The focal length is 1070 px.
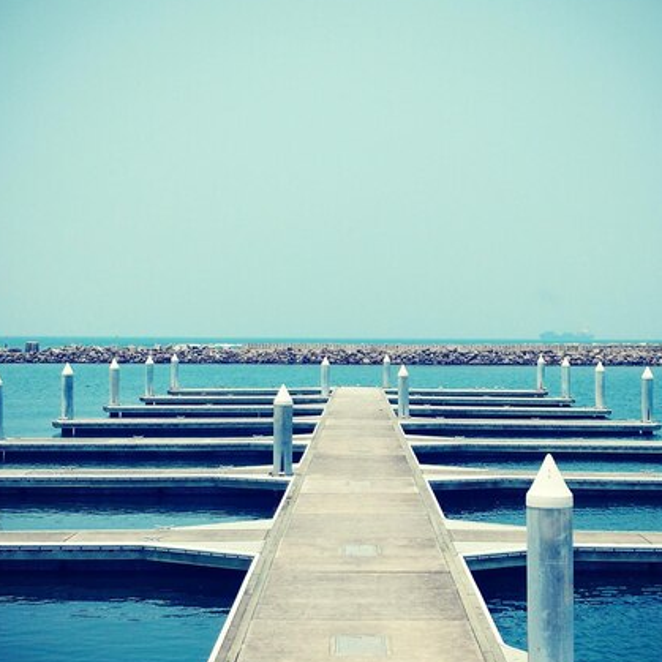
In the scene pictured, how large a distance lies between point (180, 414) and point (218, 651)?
24.4m

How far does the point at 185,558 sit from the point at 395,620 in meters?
4.82

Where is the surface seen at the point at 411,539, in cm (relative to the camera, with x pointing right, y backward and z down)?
(93, -1219, 240)

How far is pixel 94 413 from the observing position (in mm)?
41651

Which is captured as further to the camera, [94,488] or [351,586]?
[94,488]

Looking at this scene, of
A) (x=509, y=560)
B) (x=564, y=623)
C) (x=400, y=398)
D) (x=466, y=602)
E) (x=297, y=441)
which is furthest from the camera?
(x=400, y=398)

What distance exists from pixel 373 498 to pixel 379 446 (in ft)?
20.9

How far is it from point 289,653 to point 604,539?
276 inches

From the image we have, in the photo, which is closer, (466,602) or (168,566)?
(466,602)

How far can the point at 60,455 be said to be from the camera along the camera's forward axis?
25062 millimetres

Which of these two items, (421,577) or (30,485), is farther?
(30,485)

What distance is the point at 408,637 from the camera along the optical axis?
833cm

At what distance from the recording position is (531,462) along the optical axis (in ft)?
89.7

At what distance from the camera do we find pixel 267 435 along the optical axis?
2842 centimetres

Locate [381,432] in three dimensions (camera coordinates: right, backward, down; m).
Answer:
(1.14, -23.96, 2.29)

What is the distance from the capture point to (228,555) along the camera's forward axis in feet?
40.7

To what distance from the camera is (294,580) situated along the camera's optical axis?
1025cm

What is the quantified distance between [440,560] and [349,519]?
8.21ft

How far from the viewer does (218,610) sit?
1276 centimetres

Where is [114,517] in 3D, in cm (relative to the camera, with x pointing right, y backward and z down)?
(-390, -1917, 336)

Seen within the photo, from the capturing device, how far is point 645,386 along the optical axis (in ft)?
94.0

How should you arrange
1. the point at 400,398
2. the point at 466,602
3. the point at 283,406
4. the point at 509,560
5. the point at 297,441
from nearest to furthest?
the point at 466,602 → the point at 509,560 → the point at 283,406 → the point at 297,441 → the point at 400,398

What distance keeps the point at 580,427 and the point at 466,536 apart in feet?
51.3
